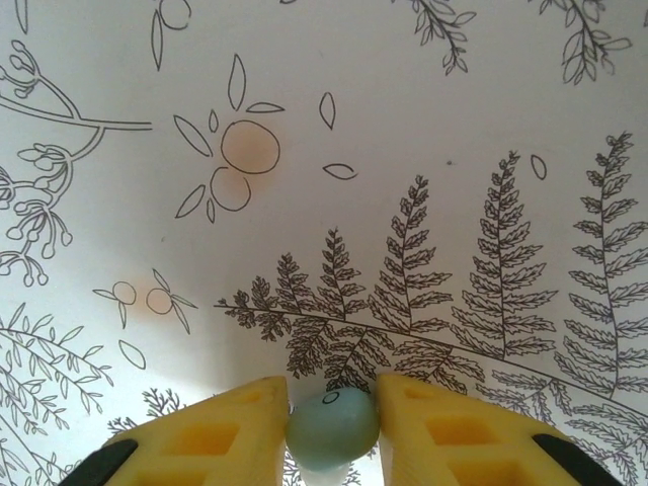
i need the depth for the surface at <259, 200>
8.6 centimeters
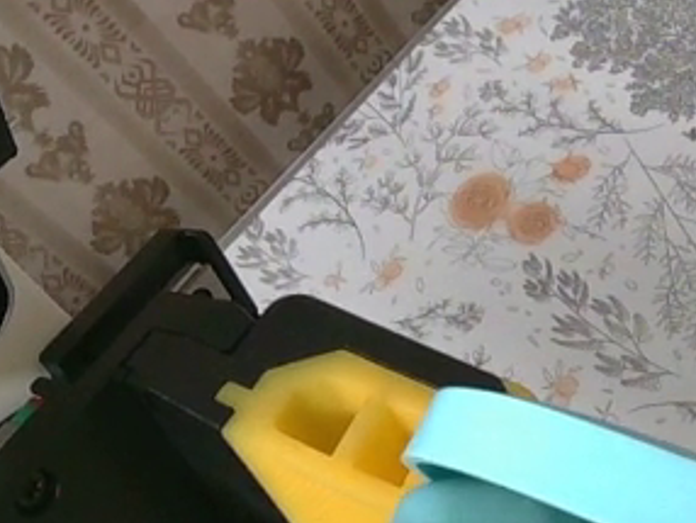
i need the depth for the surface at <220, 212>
72.9 centimeters
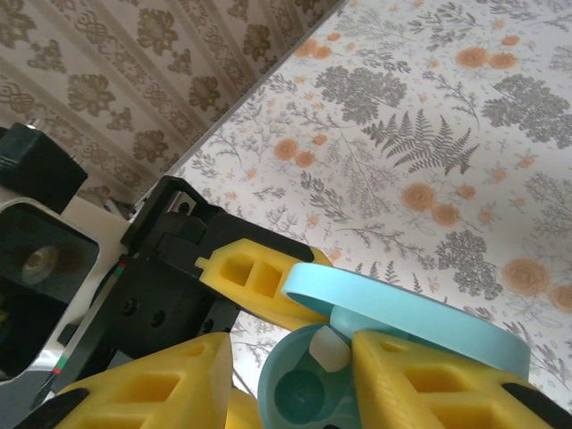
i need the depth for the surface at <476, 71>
49.7 centimeters
